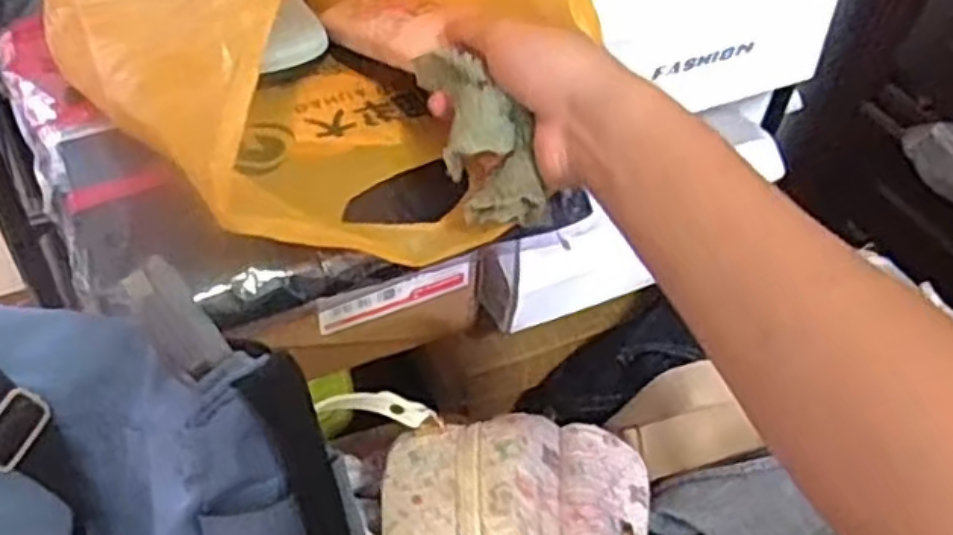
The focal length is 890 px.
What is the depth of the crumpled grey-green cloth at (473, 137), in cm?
44.4
